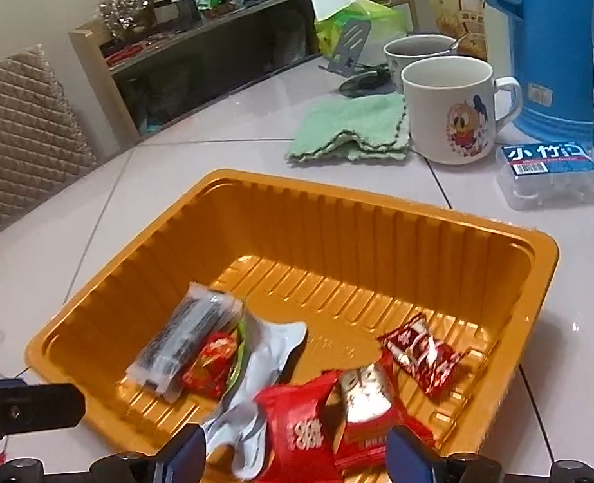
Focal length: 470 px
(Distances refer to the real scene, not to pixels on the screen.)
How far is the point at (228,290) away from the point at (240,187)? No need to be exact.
8 cm

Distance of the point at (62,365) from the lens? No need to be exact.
29 cm

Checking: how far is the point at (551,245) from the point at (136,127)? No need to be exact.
108 cm

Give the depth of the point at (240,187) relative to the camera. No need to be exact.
38 cm

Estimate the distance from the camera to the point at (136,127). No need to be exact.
113 cm

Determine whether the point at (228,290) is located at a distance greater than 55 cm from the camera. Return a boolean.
false

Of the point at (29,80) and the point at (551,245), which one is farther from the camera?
the point at (29,80)

